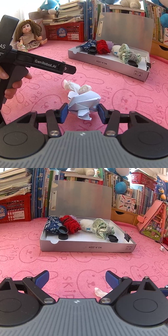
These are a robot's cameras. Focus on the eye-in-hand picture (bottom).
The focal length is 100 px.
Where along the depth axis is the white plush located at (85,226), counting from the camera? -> Roughly 355 mm
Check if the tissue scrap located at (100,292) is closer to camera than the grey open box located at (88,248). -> Yes
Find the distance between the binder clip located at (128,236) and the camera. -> Roughly 326 mm
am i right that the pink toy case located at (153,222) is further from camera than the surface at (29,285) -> Yes
